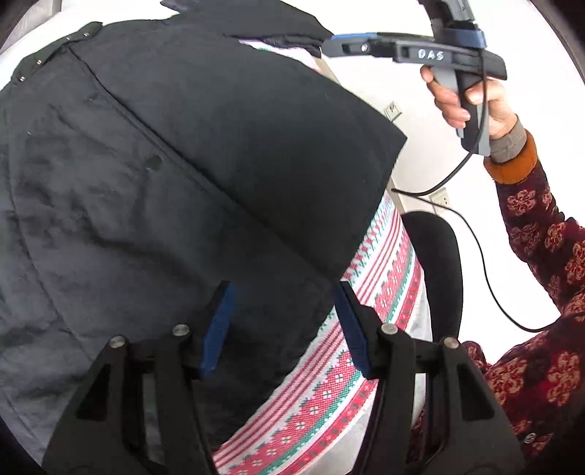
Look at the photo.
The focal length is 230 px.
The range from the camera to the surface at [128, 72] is 0.175m.
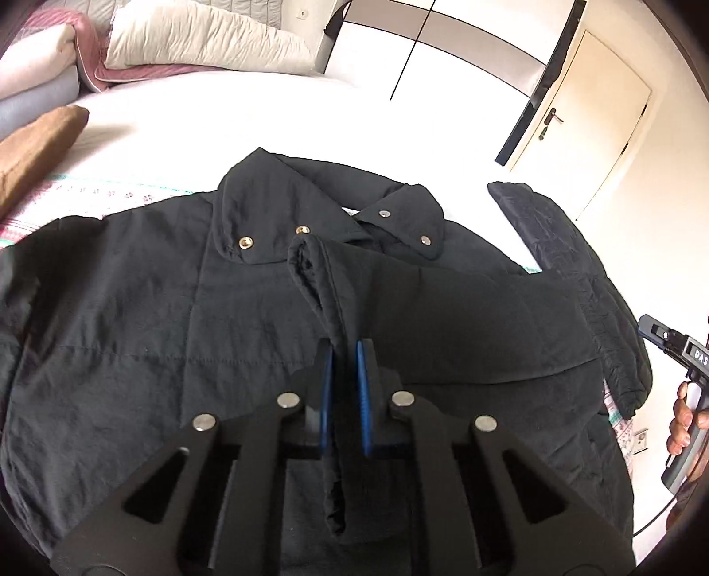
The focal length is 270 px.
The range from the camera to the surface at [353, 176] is 0.301m.
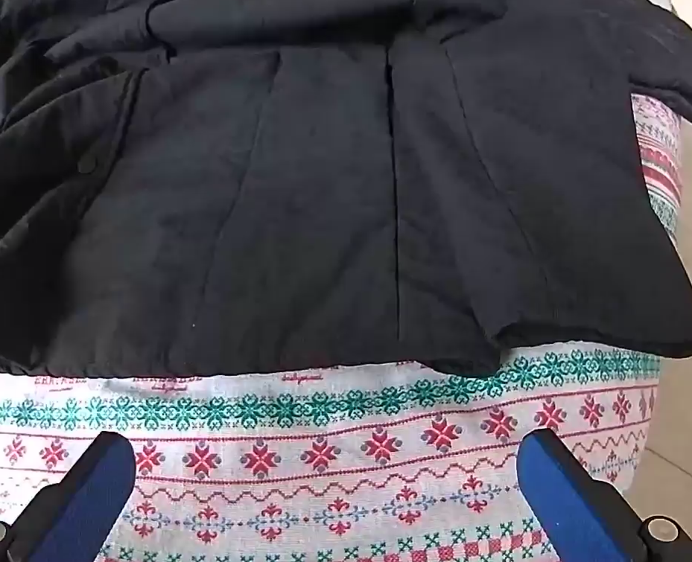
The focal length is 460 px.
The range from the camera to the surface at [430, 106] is 0.295m.
